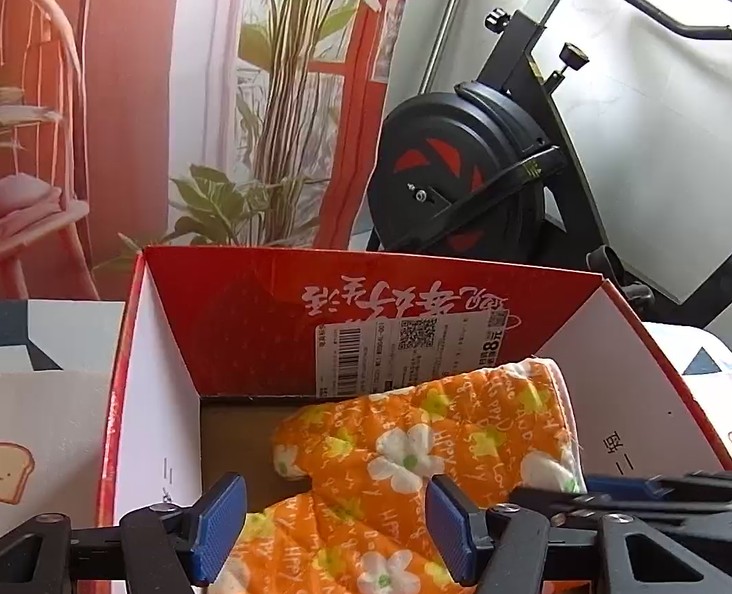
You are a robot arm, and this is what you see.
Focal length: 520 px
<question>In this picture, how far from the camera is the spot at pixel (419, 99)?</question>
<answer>109.0 cm</answer>
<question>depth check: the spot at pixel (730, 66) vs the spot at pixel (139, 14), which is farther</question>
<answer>The spot at pixel (730, 66)</answer>
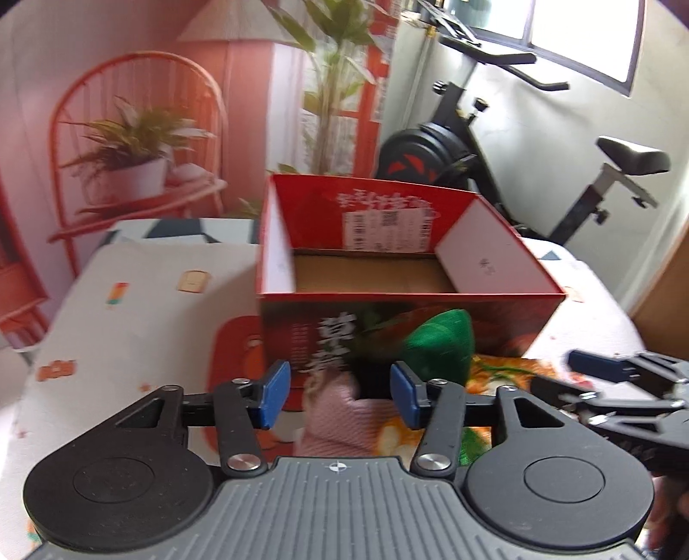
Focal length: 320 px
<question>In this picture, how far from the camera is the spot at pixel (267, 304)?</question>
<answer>22.7 cm</answer>
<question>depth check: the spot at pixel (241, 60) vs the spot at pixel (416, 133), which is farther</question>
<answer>The spot at pixel (416, 133)</answer>
